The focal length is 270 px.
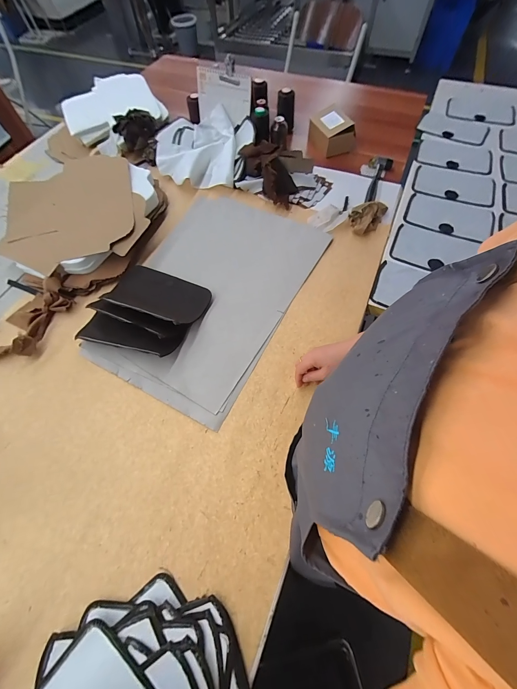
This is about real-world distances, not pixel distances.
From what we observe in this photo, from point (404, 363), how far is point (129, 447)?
1.634 feet

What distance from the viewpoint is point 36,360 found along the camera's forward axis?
58.6 cm

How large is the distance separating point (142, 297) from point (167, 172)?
0.46 metres

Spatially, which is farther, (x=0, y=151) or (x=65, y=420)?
(x=0, y=151)

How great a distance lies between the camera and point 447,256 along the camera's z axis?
2.182ft

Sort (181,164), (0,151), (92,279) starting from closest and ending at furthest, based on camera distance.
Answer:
(92,279)
(181,164)
(0,151)

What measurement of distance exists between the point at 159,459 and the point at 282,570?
0.27 metres

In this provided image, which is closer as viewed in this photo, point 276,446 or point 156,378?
point 276,446

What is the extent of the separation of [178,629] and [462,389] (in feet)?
1.60

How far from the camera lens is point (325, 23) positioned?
1264 millimetres

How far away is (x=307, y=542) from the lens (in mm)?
311

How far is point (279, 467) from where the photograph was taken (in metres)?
0.48

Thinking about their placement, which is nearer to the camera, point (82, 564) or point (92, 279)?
point (82, 564)

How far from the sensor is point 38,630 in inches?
15.41

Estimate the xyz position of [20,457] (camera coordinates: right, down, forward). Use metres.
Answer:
(-0.434, 0.206, 0.499)

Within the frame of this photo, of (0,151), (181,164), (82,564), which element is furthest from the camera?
(0,151)

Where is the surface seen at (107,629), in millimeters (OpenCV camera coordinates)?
(-210, 396, 380)

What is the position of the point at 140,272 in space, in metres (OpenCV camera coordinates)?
(-0.283, -0.172, 0.655)

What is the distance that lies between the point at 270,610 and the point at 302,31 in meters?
2.08

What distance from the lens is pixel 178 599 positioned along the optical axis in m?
0.40

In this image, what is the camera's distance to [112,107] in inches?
42.69

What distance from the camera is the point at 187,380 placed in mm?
561

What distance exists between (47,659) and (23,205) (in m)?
0.90
